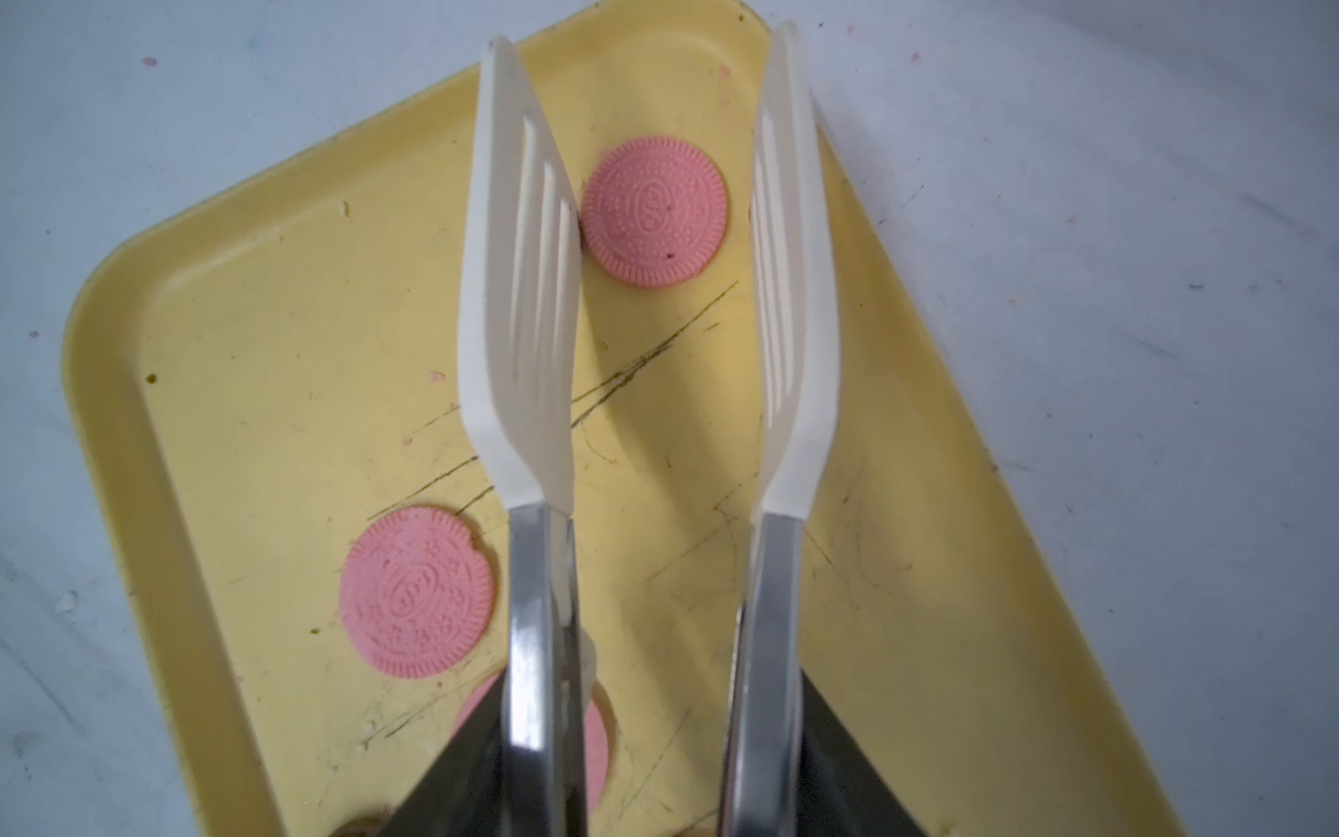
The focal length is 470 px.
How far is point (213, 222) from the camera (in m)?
0.14
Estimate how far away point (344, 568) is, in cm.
13.1
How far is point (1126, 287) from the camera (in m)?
0.14
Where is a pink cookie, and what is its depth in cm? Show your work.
Location: (415, 585)
Opposite edges: (373, 523), (455, 662)
Size in pixels = √((455 - 373)² + (662 - 523)²) = 161 px
Real size ≈ 4.3 cm
Distance from the camera = focal length × real size / size in pixels = 470 × 4.3 / 161 = 12.6 cm
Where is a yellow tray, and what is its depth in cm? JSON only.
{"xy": [262, 341], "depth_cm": 14.2}
